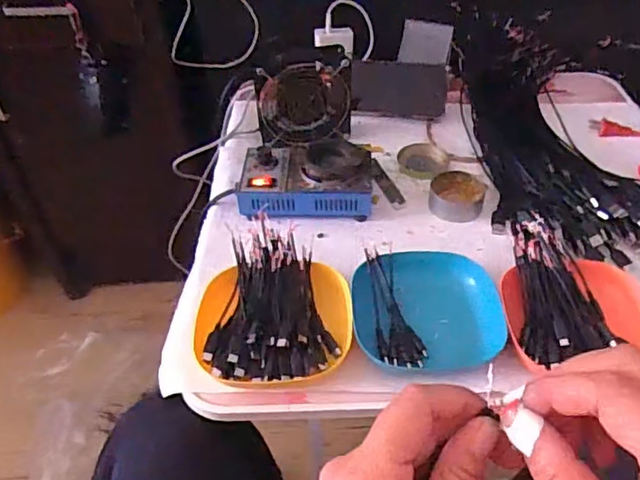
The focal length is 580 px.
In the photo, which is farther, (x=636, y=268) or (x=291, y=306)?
(x=636, y=268)

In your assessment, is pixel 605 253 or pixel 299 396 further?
pixel 605 253

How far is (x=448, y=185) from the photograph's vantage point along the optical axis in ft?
2.196

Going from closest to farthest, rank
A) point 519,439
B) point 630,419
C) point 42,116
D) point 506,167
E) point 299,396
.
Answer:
point 630,419, point 519,439, point 299,396, point 506,167, point 42,116

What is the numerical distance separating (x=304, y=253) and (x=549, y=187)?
306 mm

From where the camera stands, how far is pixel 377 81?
856 mm

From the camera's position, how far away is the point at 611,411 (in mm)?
213

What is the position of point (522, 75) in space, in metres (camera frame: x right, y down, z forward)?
(0.307, -0.249, 0.861)

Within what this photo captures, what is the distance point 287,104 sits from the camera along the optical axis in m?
0.743

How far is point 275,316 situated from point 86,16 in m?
0.576

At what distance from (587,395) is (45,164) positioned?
1.005 metres

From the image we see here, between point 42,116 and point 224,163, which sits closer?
point 224,163

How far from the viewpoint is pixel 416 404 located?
0.797ft

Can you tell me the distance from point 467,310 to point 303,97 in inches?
14.11

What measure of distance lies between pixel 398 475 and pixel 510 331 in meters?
0.305

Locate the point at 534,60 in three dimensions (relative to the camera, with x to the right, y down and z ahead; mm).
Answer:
(327, -272, 865)

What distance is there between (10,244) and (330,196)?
2.647 ft

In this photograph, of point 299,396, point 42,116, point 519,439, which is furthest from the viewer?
point 42,116

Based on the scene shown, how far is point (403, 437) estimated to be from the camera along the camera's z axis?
9.27 inches

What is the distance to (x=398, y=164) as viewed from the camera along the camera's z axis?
735mm

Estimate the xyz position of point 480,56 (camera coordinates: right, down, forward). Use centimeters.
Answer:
(24.0, -27.5, 85.6)

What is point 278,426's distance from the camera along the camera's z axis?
57.1 centimetres

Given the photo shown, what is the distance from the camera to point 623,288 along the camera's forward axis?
535 mm
